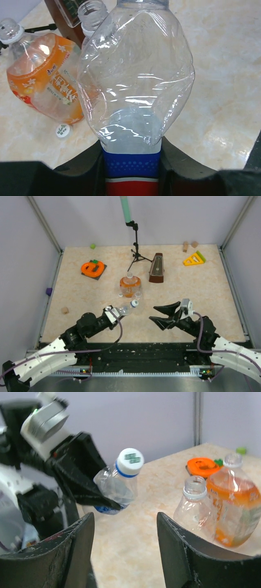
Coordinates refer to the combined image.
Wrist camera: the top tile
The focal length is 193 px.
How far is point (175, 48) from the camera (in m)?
0.10
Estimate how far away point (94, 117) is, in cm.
9.2
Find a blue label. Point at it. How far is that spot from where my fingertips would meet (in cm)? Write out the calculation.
Where the fingertips would meet: at (132, 131), depth ≈ 14.9 cm
Blue label: at (131, 165), depth ≈ 8.8 cm
Ahead = object depth − fingertip depth = 8.8 − 14.9 = -6.1 cm
Right of the fingertips ≈ -0.1 cm
Down from the fingertips ≈ 0.8 cm
Distance = √(ahead² + right² + down²) = √((-6.1)² + (-0.1)² + 0.8²) = 6.2 cm
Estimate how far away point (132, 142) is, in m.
0.09
